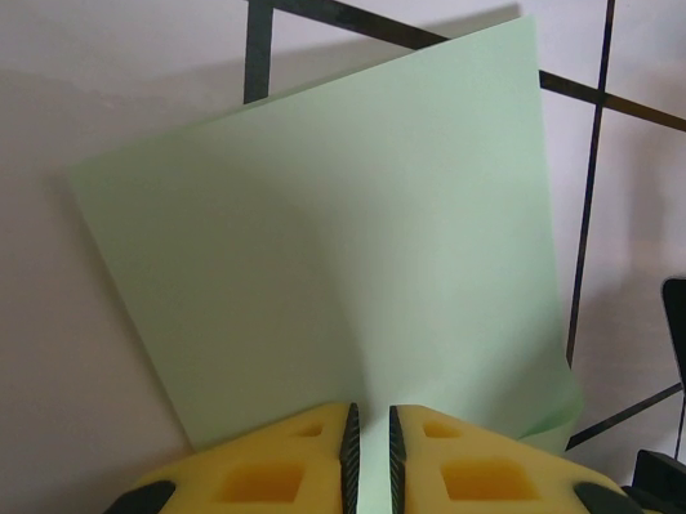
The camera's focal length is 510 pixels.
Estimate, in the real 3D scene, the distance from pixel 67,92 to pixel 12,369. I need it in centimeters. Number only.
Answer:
3.4
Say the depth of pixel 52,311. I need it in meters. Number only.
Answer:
0.064
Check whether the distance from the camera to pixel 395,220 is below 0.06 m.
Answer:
No.
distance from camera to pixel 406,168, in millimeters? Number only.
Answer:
95
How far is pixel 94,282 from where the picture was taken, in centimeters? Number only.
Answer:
6.7
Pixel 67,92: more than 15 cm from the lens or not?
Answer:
No.
